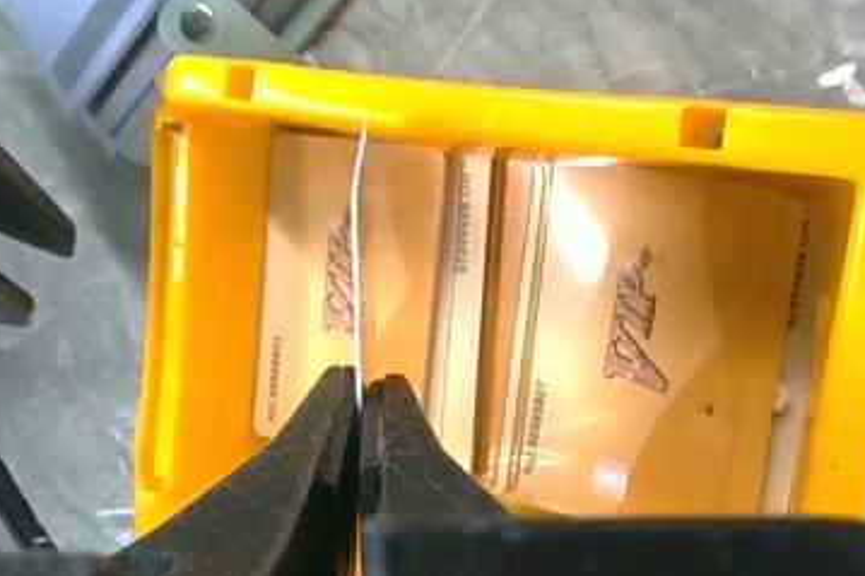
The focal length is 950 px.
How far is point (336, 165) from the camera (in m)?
0.24
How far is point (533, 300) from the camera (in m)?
0.23
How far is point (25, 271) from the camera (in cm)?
31.4
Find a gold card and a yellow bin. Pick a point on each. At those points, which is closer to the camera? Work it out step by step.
Gold card: pixel (661, 288), depth ≈ 22.0 cm
Yellow bin: pixel (863, 167), depth ≈ 14.6 cm
Compare the depths: 14.6 < 22.0
Answer: yellow bin
